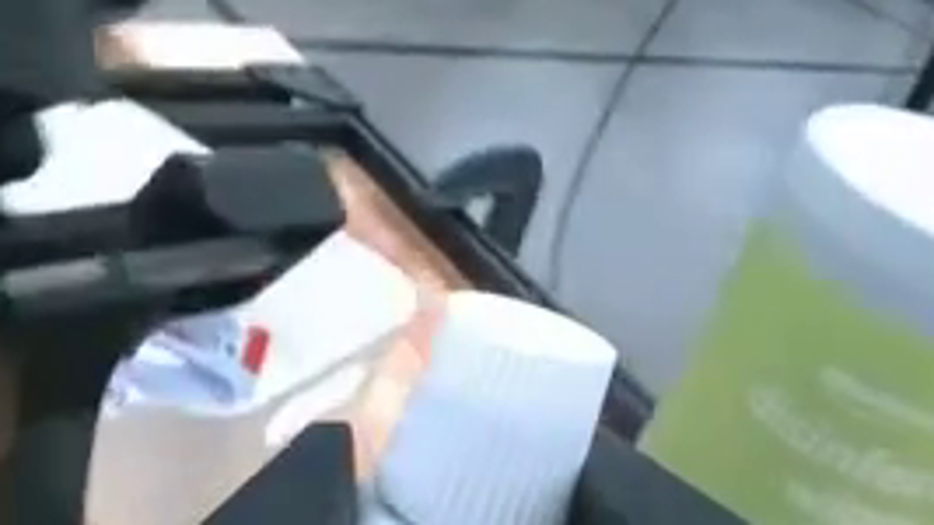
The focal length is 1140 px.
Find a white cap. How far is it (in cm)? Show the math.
Position in the image: (505, 425)
Edges: (407, 398), (586, 458)
Size in pixels = √((586 − 407)² + (458 − 398)²) = 189 px
Physical size ≈ 1.6 cm
Distance = focal length × physical size ÷ size in pixels = 1140 × 1.6 ÷ 189 = 9.7 cm
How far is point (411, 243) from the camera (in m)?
0.657
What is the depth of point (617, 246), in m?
2.674
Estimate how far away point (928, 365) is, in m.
0.312
